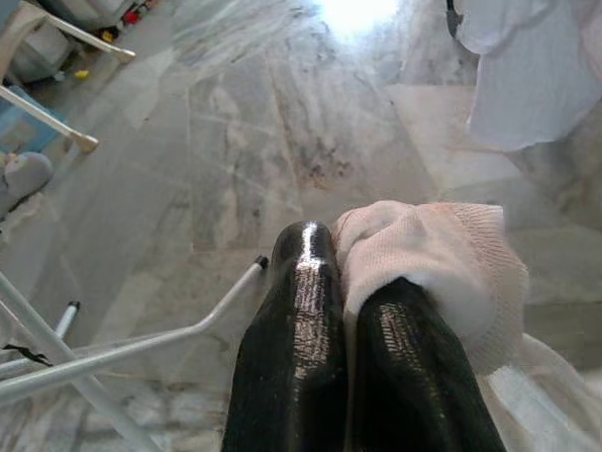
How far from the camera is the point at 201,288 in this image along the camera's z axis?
37.16 inches

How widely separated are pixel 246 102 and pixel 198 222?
422 millimetres

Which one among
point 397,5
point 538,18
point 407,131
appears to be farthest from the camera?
point 397,5

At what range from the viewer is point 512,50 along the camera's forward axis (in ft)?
2.07

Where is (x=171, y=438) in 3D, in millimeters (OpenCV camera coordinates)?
(-248, 406, 791)

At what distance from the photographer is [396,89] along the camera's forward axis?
1049mm

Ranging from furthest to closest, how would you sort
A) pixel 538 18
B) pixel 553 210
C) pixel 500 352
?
pixel 553 210 > pixel 538 18 > pixel 500 352

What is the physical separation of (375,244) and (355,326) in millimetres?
16

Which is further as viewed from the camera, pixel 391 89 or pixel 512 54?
pixel 391 89

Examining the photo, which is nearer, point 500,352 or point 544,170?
point 500,352

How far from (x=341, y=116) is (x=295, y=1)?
651mm

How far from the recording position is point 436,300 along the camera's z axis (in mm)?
71

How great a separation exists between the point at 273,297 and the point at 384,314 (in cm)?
1.9

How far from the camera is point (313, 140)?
106.0 cm

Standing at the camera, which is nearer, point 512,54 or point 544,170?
point 512,54

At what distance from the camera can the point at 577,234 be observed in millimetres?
742

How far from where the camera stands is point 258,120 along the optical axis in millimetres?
1177

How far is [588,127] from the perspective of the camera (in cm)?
82.4

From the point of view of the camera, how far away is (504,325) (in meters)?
0.08

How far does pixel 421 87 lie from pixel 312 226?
103.9 centimetres

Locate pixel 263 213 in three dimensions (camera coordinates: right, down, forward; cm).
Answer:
(-9.1, -2.9, 99.2)

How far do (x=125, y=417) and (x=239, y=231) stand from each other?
0.49 m

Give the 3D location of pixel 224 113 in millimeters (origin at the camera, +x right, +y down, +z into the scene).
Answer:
(-233, -343, 1251)
